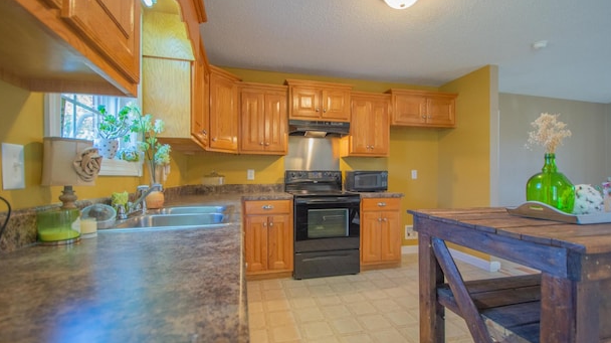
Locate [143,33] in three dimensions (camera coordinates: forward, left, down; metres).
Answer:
(1.72, 1.05, -0.89)

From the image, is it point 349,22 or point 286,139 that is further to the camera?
point 286,139

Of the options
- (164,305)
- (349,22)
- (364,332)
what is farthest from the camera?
(349,22)

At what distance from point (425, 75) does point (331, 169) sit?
1.70 metres

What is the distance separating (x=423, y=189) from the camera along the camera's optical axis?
3.71m

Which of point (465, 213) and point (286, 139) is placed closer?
point (465, 213)

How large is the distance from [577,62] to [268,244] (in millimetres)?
3992

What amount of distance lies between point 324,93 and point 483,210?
2.15m

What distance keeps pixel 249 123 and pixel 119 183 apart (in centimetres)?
162

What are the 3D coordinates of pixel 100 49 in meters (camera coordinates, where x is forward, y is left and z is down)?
(0.61, 0.46, -0.28)

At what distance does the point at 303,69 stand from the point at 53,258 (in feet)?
9.63

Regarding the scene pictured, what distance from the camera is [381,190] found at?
3.20m

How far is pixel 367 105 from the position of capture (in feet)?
10.7

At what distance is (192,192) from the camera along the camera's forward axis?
3001 mm

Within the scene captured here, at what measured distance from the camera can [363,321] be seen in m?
1.95

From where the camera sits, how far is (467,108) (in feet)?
10.7

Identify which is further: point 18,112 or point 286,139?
point 286,139

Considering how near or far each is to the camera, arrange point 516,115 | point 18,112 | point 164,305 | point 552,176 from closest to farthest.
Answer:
point 164,305 < point 18,112 < point 552,176 < point 516,115

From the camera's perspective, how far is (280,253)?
9.04 ft

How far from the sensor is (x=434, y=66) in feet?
10.1

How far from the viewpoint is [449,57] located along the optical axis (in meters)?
2.83

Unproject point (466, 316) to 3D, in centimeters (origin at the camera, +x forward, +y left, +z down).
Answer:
(108, -67, 60)

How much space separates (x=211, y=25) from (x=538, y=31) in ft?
9.37
